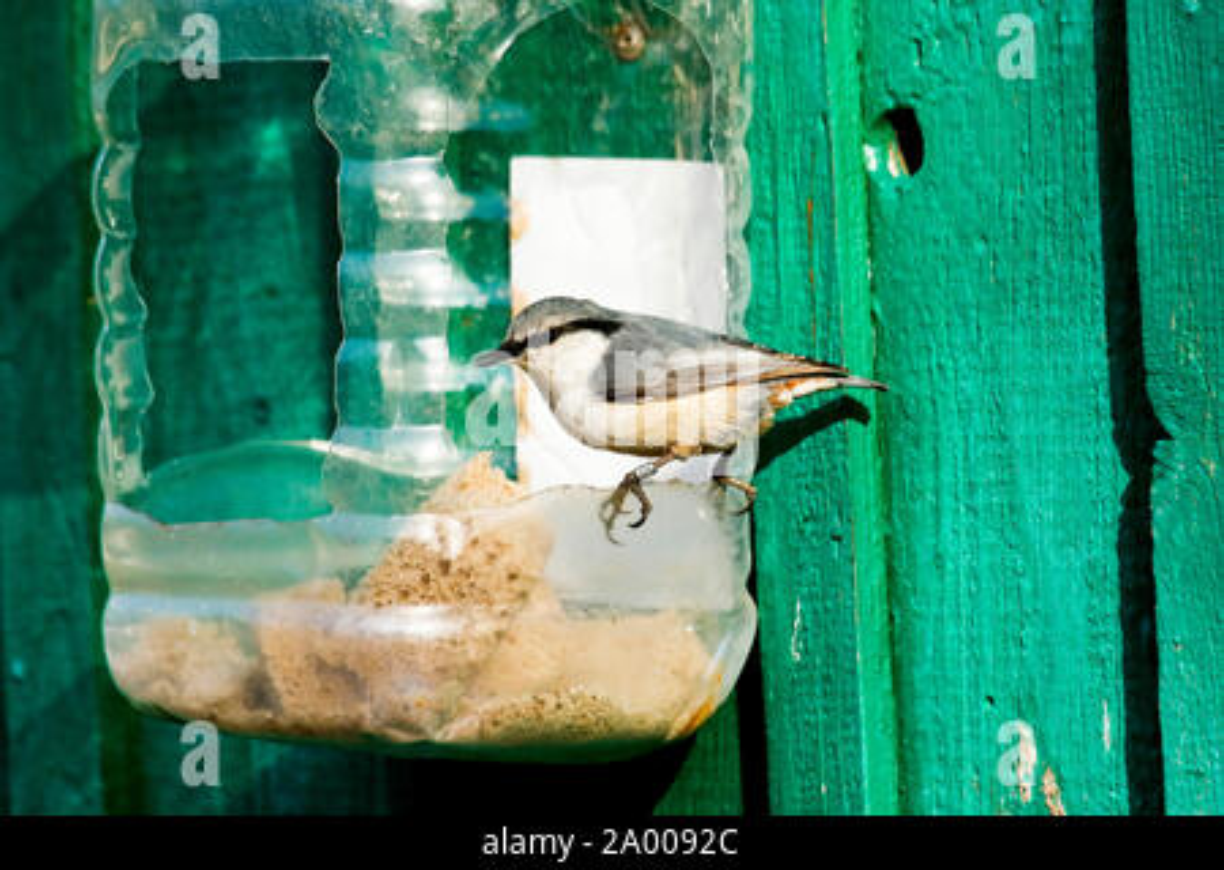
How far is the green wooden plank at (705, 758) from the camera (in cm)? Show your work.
Endpoints: (733, 694), (733, 815)
Real size: about 16.4 cm
Apparent size = 815 - 694 = 121 px
Focal length: about 1670 px
Distance = focal length * real size / apparent size = 1670 * 16.4 / 121 = 226.3 cm
